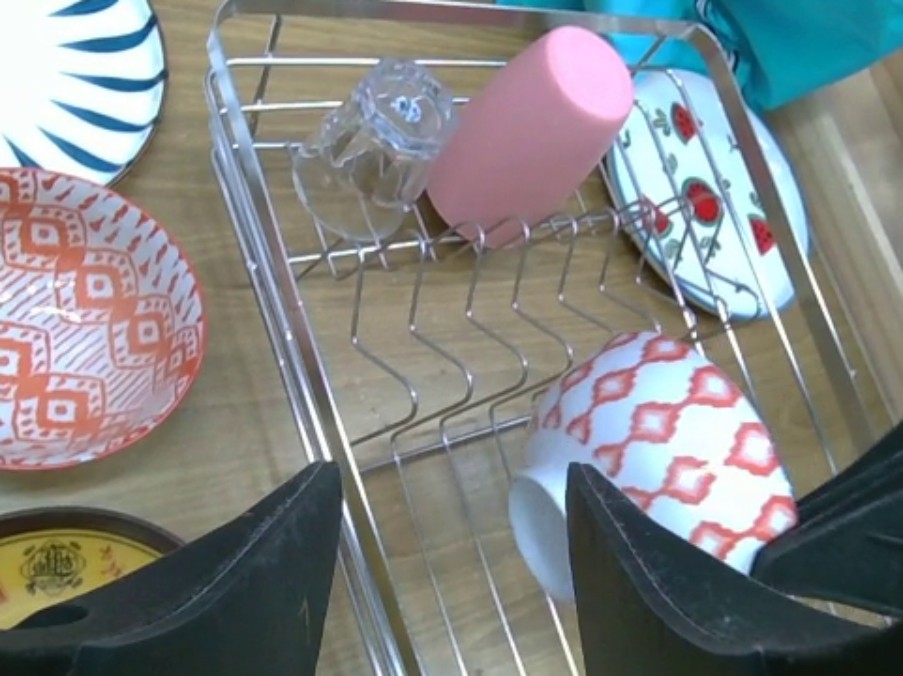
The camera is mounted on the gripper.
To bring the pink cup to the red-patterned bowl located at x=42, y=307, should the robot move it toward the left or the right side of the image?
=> left
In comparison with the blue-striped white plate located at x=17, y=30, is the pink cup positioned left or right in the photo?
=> right
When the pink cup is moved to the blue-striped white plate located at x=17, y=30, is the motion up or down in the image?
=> up
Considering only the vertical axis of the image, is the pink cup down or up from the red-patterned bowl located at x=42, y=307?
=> up
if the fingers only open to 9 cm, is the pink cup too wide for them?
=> no
